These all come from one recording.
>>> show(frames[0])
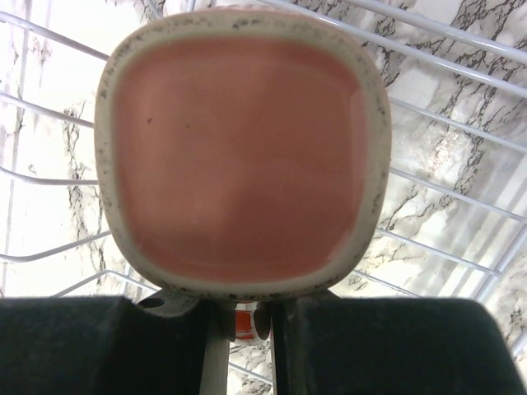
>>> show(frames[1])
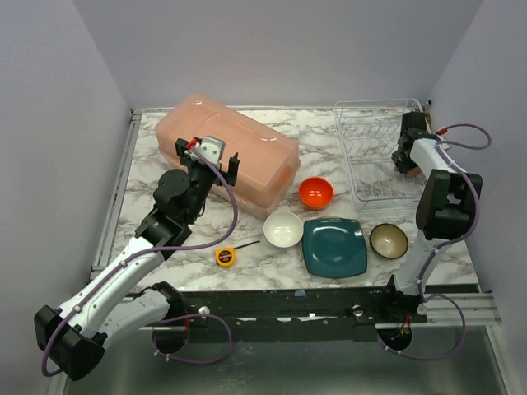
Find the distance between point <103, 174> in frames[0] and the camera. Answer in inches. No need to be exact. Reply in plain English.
It's about 3 inches away.
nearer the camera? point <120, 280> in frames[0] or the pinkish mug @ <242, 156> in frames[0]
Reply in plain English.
The pinkish mug @ <242, 156> in frames[0] is nearer the lens.
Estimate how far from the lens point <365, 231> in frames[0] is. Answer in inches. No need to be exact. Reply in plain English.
It's roughly 3 inches from the lens.
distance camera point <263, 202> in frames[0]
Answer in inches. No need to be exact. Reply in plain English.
I'd estimate 3 inches.
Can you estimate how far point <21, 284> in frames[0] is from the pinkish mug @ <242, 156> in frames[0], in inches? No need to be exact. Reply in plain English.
Best guess: 11 inches.
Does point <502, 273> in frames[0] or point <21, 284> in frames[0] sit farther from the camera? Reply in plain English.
Point <21, 284> in frames[0] is deeper.
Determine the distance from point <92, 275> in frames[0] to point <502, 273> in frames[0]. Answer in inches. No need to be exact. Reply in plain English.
11 inches
